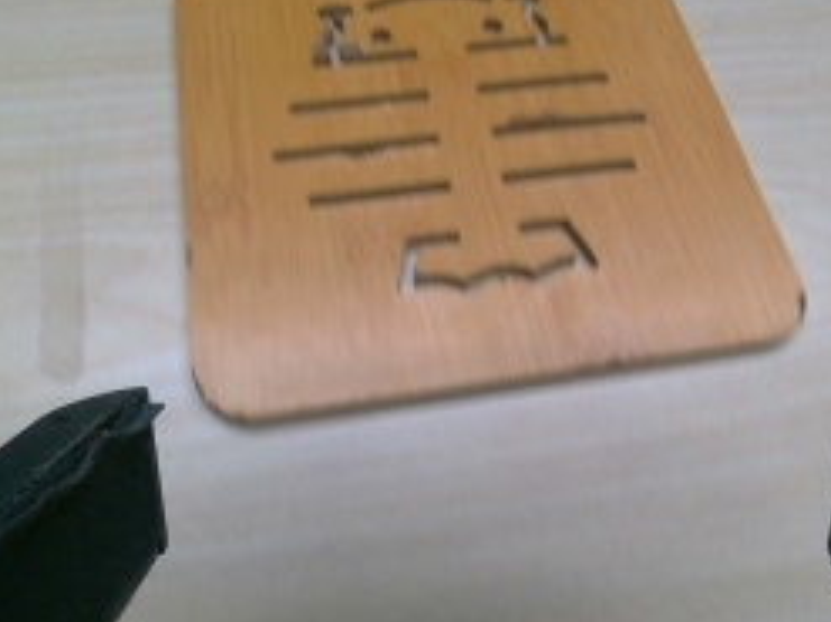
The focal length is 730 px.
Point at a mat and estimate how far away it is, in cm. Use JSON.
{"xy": [476, 183], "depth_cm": 18.3}
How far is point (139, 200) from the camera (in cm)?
17.8
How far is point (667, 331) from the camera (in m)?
0.169
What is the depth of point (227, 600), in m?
0.141
